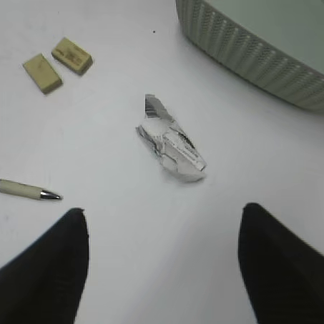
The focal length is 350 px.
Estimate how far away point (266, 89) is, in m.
0.348
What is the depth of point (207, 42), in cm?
32.9
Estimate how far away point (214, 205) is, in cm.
33.4
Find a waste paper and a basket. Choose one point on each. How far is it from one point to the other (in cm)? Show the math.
Waste paper: at (171, 146), depth ~ 33.7 cm
Basket: at (281, 61), depth ~ 28.1 cm
Gap in the image plane ~ 11.0 cm
Depth gap = 33.7 - 28.1 = 5.6 cm
Total distance = sqrt(gap in the image plane**2 + depth gap**2) = sqrt(11.0**2 + 5.6**2) = 12.3 cm
